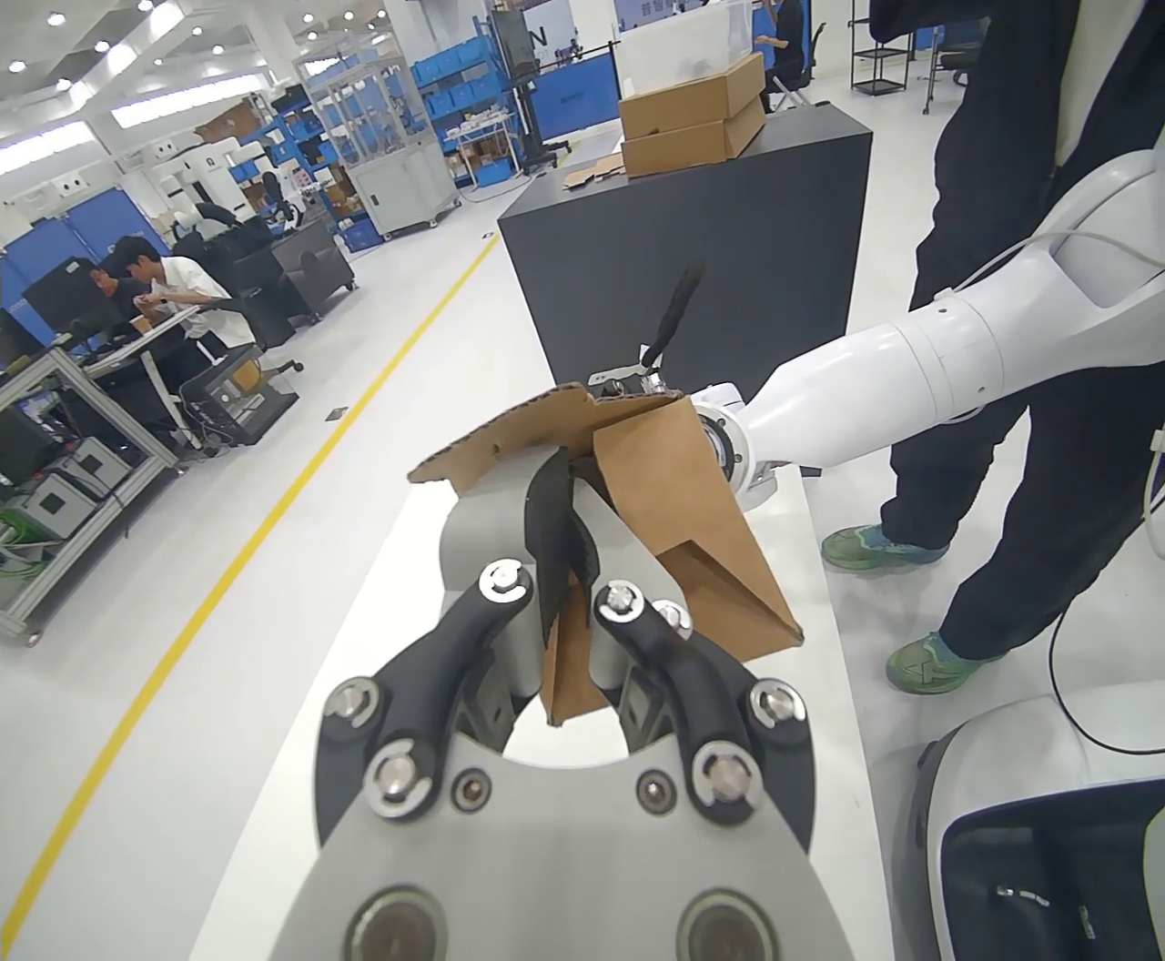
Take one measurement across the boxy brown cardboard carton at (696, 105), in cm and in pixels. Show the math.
Physical size ≈ 7.2 cm
Edge pixels: (688, 82), (703, 124)
Size in the image = √((703 − 688)² + (124 − 82)²) = 45 px
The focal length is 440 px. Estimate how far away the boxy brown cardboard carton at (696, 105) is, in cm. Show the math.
Depth = focal length × physical size / size in the image = 440 × 7.2 / 45 = 70.4 cm
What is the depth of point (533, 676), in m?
0.094
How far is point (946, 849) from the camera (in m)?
0.547
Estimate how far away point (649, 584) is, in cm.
9.4
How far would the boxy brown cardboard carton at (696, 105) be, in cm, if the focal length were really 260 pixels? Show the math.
Depth = focal length × physical size / size in the image = 260 × 7.2 / 45 = 41.6 cm
